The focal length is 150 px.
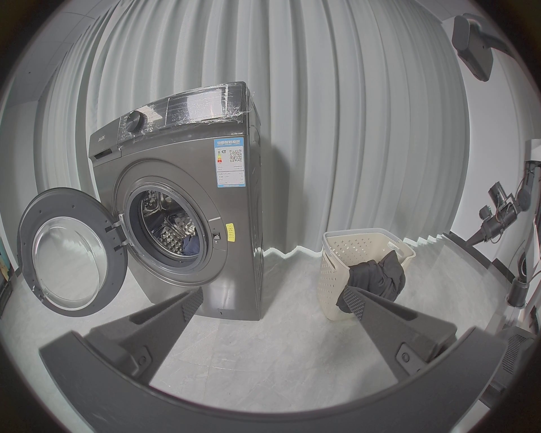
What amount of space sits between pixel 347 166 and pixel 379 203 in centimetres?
43.0

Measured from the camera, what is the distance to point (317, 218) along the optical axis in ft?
3.057

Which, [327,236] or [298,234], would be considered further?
[298,234]

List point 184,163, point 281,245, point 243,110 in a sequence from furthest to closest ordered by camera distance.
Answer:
1. point 281,245
2. point 184,163
3. point 243,110

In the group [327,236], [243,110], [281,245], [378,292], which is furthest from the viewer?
[281,245]

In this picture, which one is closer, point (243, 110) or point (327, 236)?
point (243, 110)

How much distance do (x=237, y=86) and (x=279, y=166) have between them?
588 mm

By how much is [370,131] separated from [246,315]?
3.997 ft

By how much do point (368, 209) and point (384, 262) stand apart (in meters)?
0.610

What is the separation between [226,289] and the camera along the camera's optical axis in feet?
1.539

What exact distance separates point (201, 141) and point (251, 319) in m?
0.683

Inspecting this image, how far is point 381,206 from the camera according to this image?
0.931 m

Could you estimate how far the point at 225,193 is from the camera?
0.332m

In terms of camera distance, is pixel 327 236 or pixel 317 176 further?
pixel 317 176

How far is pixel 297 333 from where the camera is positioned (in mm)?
516

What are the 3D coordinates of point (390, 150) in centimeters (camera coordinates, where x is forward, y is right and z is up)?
(77.0, 83.1, 45.4)

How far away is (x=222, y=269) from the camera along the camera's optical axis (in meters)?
0.430

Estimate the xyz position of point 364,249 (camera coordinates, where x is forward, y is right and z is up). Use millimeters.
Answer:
(672, 491, -172)

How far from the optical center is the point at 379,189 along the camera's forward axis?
839mm

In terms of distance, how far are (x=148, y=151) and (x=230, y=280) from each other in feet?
1.476

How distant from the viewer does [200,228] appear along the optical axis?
0.377 metres

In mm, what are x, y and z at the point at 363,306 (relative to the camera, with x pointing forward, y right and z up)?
(70, 57, -54)

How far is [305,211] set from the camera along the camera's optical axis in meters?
0.967
